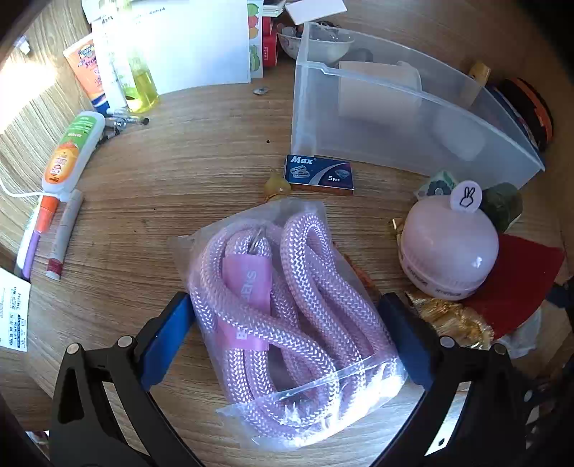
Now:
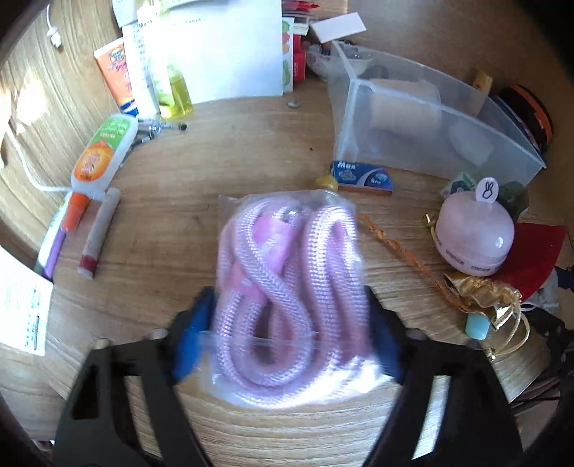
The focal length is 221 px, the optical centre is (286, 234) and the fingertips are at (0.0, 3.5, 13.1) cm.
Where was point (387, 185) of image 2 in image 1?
[348, 183]
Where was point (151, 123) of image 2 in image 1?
[117, 118]
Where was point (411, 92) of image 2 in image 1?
[387, 78]
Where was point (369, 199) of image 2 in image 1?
[324, 200]
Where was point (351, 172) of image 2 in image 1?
[305, 169]
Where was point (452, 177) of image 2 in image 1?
[431, 175]
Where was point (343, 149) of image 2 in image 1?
[299, 141]
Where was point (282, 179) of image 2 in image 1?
[232, 177]
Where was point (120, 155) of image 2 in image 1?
[85, 154]
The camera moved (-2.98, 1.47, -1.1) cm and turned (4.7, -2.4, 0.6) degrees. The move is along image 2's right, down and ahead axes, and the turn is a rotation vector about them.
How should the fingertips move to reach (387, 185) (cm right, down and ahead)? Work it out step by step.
Same point in image 1: (348, 183)
Lens distortion: too large to triangulate
Depth by eye: about 15.6 cm
Right of the camera: about 7.9 cm
Down from the camera: about -3.8 cm
From the fingertips = (right, down, depth) - fingertips = (7.9, -3.8, 15.6) - (0.0, 3.5, 13.1) = (7.9, -7.3, 2.5) cm
Would closing now pinch that exact spot? no
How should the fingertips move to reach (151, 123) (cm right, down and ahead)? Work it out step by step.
Same point in image 1: (117, 118)
Lens distortion: too large to triangulate
Depth by eye: about 21.6 cm
Right of the camera: about -17.2 cm
Down from the camera: about -14.2 cm
From the fingertips = (right, down, depth) - fingertips = (-17.2, -14.2, 21.6) - (0.0, 3.5, 13.1) = (-17.2, -17.7, 8.5) cm
Would closing now pinch that exact spot? no
